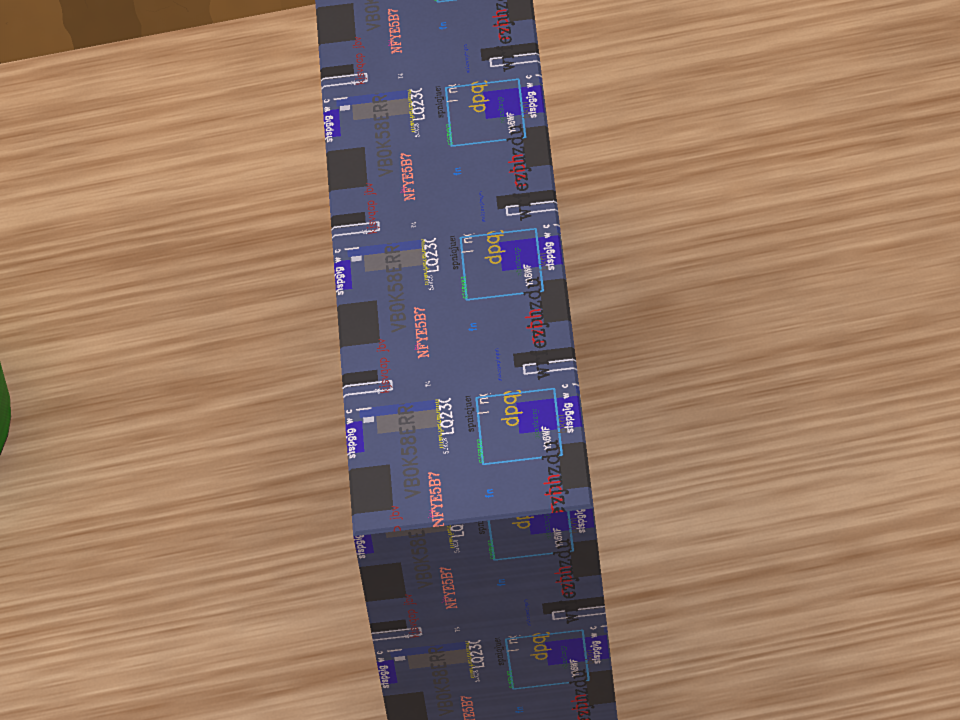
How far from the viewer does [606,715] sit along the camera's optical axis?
1.034m

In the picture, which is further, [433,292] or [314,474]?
[314,474]

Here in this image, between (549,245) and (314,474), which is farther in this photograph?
(314,474)

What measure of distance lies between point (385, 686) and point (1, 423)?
271 millimetres

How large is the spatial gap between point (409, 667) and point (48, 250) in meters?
0.343

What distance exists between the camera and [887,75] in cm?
133.0

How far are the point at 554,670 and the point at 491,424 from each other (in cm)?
6.9

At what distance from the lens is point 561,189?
131.1cm

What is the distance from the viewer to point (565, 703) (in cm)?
102.8

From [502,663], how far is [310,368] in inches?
10.78

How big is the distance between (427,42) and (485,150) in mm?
42

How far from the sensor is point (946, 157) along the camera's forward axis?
1.305 metres

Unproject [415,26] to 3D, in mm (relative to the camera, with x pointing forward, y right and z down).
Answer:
(1078, -17, -87)

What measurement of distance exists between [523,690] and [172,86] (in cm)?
39.1

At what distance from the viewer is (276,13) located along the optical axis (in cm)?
137.4

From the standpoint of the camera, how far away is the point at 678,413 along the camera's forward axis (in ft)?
4.091

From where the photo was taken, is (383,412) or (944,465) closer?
(383,412)

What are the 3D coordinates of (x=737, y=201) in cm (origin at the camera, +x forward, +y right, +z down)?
(130.1, 8.1, -5.0)

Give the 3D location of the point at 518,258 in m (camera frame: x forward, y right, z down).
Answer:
(1.023, 0.009, -0.025)

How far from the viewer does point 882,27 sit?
134.4 centimetres

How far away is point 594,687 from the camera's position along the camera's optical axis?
1.024 m
